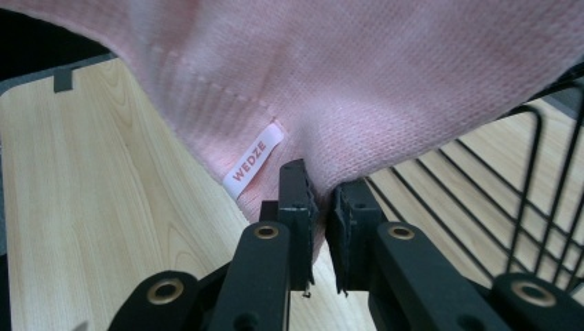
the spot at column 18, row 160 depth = 31.2 centimeters.
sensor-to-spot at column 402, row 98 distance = 8.3 centimeters.
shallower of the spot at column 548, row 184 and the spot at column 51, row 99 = The spot at column 548, row 184.
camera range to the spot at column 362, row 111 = 8.9 centimeters.
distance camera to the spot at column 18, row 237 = 26.4 centimeters.
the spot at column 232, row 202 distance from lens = 29.1 centimeters.
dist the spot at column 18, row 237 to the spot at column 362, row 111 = 32.6 centimeters.
